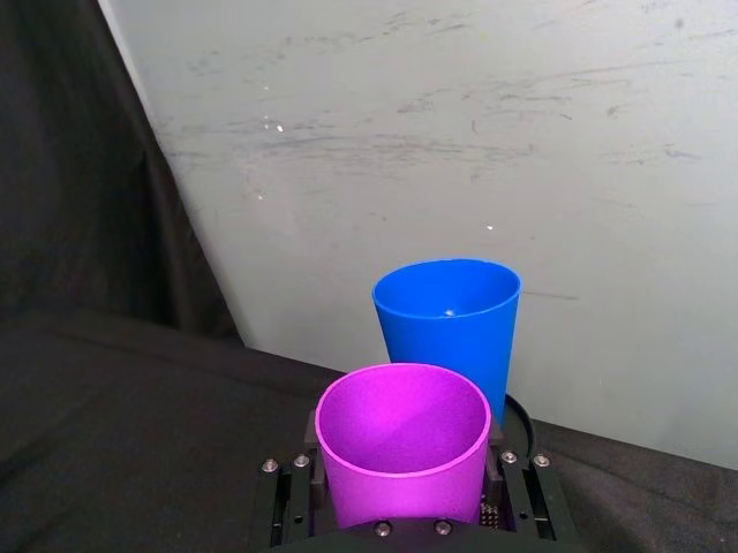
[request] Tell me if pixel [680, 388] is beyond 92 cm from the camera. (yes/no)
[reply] no
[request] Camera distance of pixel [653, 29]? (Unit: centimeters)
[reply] 41 cm
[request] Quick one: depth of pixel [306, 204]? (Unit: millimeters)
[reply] 739 mm
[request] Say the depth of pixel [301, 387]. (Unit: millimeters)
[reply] 431 mm
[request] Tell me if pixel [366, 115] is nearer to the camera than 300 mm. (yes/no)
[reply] no
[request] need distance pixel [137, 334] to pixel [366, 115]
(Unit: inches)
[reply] 16 in
